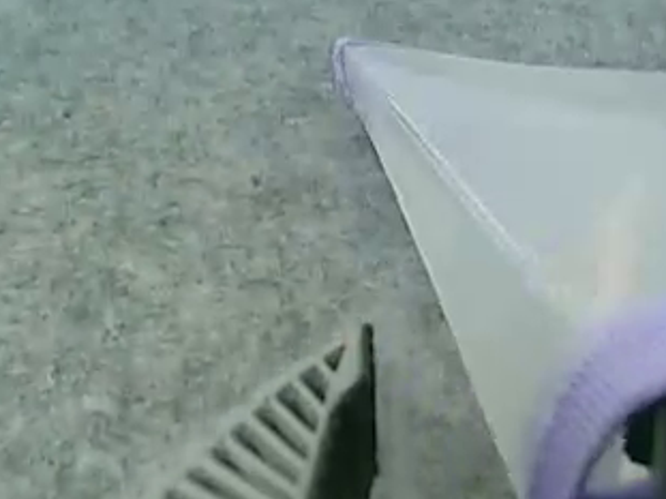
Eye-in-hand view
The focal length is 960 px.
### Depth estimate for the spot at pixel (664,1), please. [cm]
36.1 cm

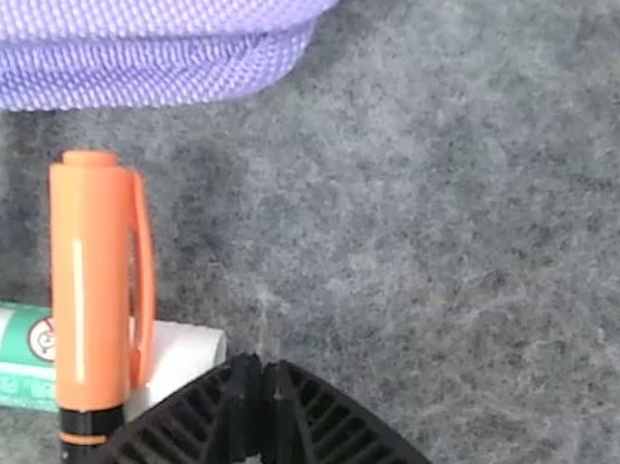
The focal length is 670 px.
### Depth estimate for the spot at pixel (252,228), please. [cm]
14.2 cm

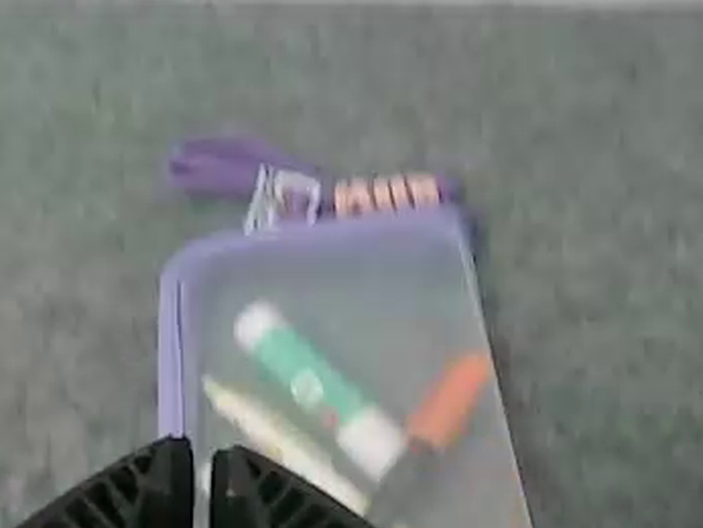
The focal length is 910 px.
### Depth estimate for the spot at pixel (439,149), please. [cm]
42.5 cm

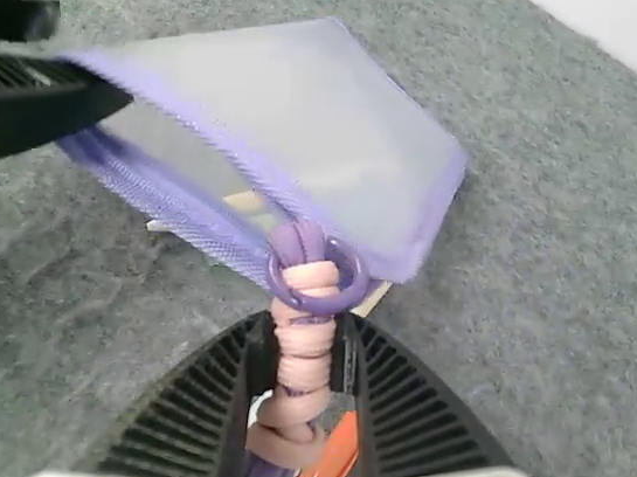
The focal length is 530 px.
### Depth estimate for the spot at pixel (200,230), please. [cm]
15.9 cm

